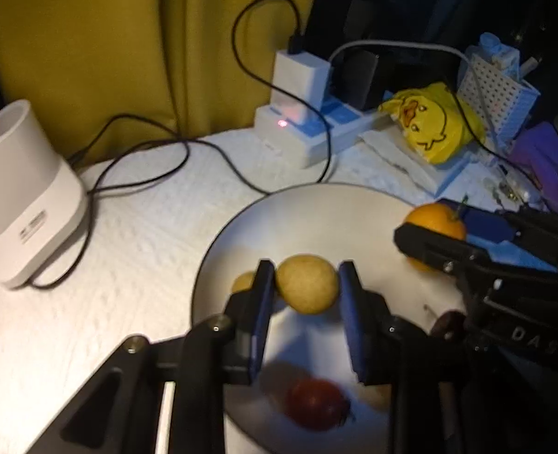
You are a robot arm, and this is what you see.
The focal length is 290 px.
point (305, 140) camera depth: 23 centimeters.
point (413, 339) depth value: 7 centimeters.
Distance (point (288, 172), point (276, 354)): 15 centimeters.
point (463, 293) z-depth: 10 centimeters.
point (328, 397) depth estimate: 11 centimeters.
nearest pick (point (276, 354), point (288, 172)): Point (276, 354).
